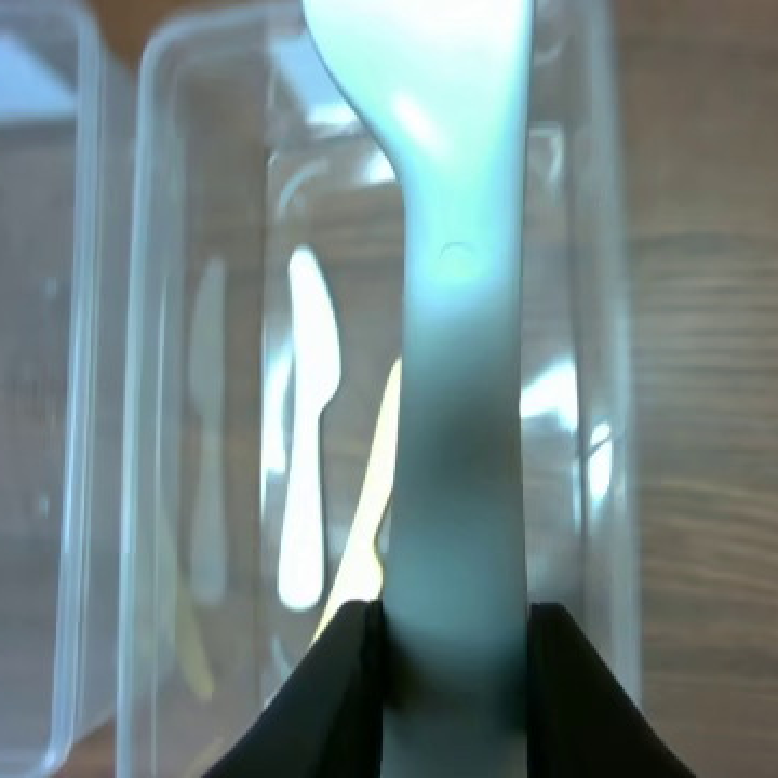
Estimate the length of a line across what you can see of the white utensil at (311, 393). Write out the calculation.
Actual size ~ 17.7 cm
Endpoints: (304, 610), (316, 261)
Apparent size = sqrt((316 - 304)**2 + (610 - 261)**2) = 349 px
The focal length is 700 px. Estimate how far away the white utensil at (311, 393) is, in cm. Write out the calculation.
Depth = focal length * actual size / apparent size = 700 * 17.7 / 349 = 35.5 cm
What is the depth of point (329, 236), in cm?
36.6
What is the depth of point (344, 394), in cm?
35.5
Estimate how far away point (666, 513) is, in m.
0.326
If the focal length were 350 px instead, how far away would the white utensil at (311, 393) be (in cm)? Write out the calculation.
Depth = focal length * actual size / apparent size = 350 * 17.7 / 349 = 17.8 cm
